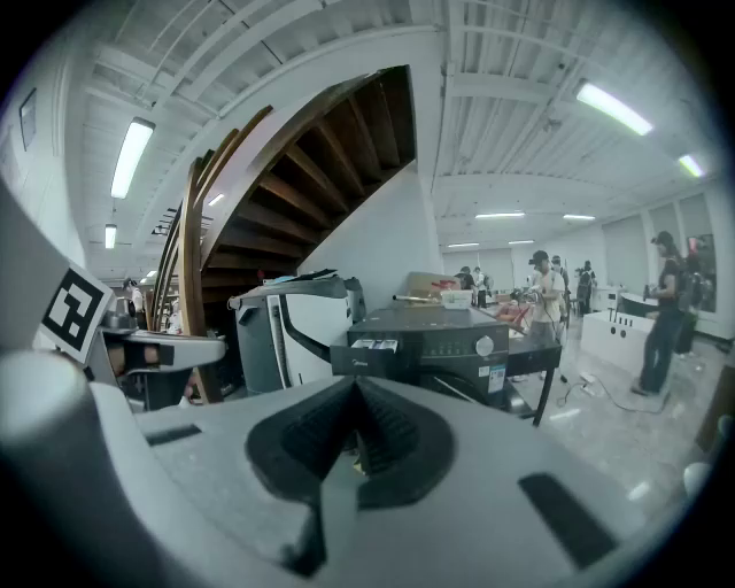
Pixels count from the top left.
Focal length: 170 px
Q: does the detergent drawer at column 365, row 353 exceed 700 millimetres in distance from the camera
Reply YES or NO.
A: NO
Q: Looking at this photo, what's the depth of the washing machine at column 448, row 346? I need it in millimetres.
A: 517 millimetres
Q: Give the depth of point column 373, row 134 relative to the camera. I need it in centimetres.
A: 123.1 centimetres
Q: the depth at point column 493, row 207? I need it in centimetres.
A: 306.1 centimetres
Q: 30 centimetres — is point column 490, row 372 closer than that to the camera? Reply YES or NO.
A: NO
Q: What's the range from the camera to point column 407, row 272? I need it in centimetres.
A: 196.6 centimetres
